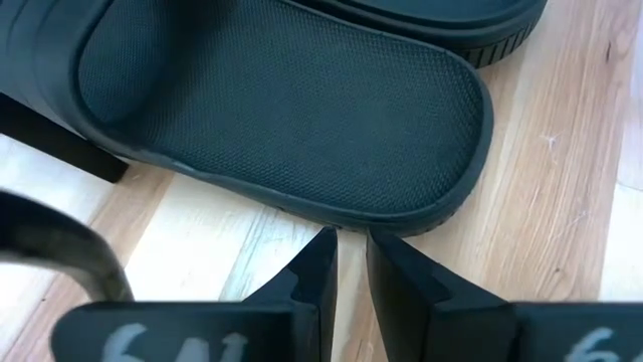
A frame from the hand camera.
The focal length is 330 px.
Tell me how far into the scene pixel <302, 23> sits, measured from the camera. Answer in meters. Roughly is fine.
0.14 meters
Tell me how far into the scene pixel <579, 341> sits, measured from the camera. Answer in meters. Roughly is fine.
0.04 meters
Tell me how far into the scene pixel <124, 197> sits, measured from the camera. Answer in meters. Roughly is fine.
0.15 meters
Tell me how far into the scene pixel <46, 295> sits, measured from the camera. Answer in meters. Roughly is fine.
0.14 meters
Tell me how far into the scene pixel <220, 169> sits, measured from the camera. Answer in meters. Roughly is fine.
0.12 meters
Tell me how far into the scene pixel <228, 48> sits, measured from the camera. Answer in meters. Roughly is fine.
0.13 meters
